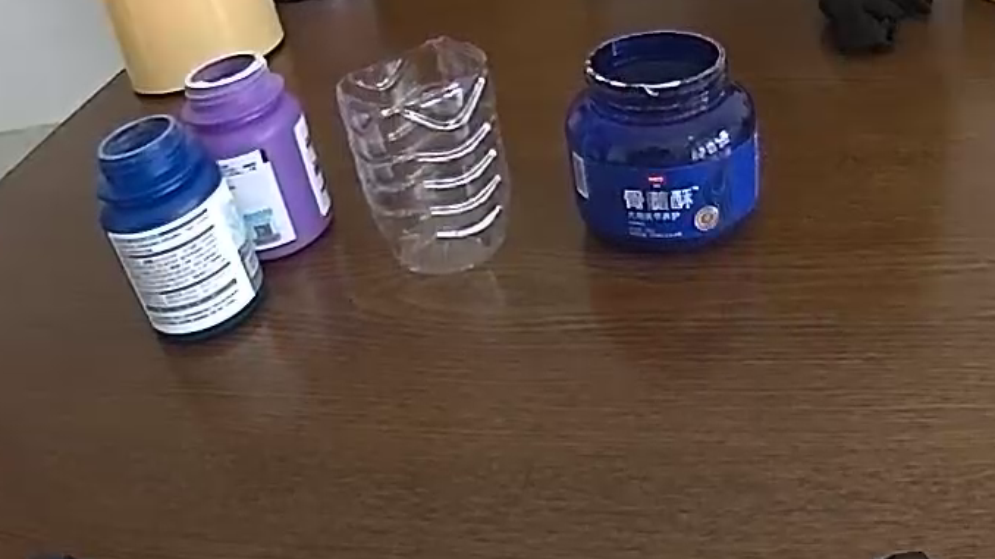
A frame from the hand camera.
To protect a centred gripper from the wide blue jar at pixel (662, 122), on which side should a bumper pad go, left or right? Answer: Right
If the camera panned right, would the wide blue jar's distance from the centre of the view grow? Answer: No
